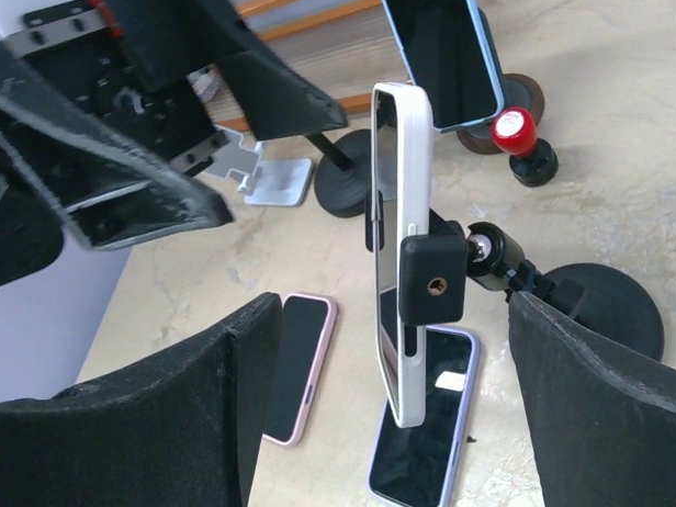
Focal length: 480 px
Q1. Mirror this picture across its horizontal midline: is the red knob now left or right of centre?
1. right 2. left
A1. 1. right

Q2. If this photo were printed on thin paper and viewed through the back against a light, would the edge-on phone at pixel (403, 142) appear to the left or right of the red knob?
1. left 2. right
A2. 2. right

